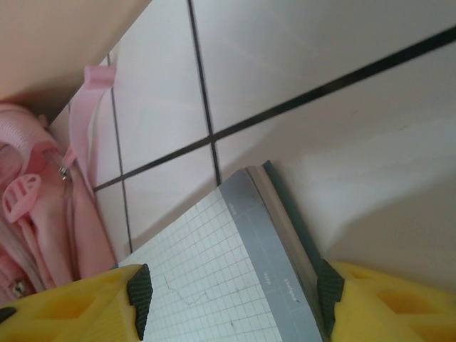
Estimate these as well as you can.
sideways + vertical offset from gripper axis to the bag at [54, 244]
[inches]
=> 5.6 left and 3.1 down
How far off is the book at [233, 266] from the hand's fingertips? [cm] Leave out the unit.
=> 2.3
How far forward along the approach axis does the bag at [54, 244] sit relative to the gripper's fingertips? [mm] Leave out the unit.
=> 108
